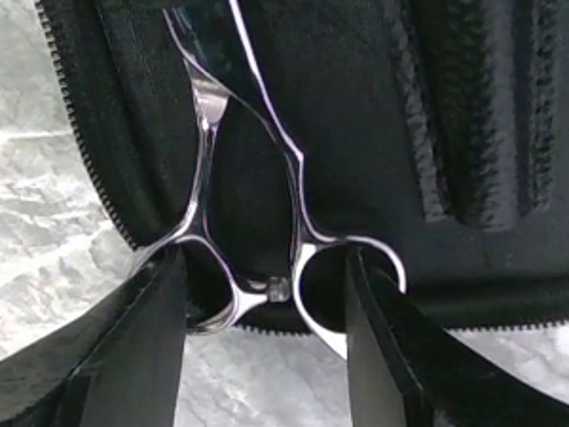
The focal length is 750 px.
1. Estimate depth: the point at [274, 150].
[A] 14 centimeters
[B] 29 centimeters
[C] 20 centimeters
[A] 14 centimeters
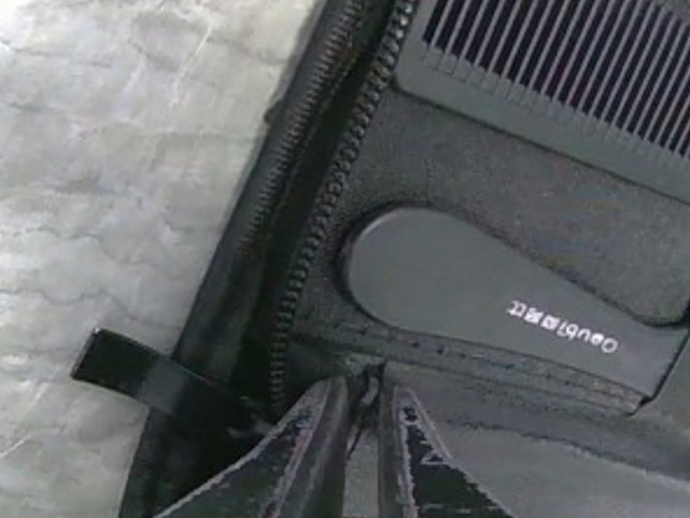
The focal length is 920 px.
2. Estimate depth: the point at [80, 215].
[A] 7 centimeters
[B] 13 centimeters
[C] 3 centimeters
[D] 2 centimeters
[B] 13 centimeters
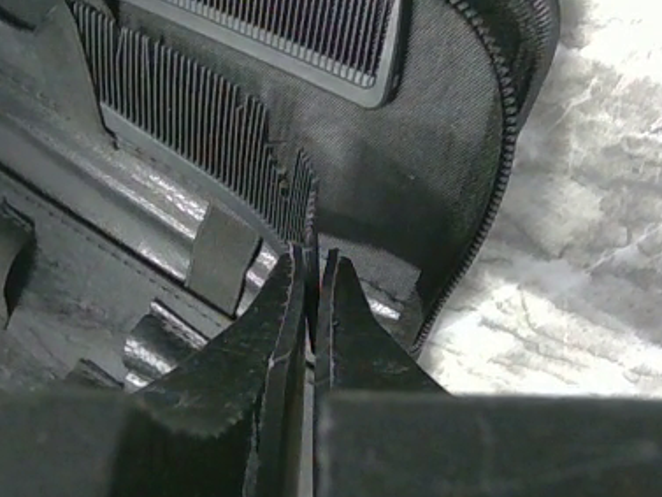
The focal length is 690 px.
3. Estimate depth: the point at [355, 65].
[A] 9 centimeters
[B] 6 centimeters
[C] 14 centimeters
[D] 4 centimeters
[C] 14 centimeters
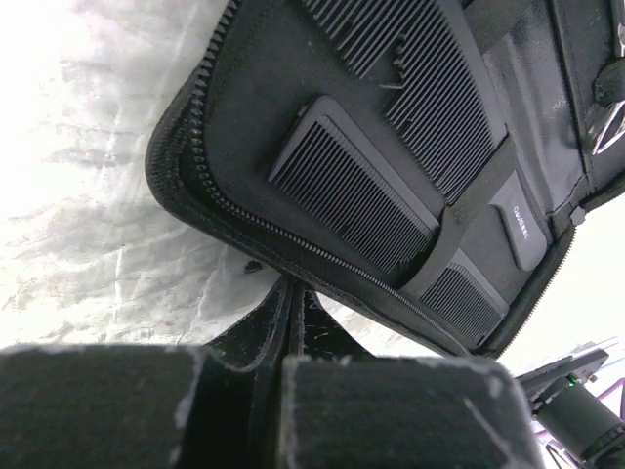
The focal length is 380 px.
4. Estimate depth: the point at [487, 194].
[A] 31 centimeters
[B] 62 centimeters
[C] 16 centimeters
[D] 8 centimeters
[C] 16 centimeters
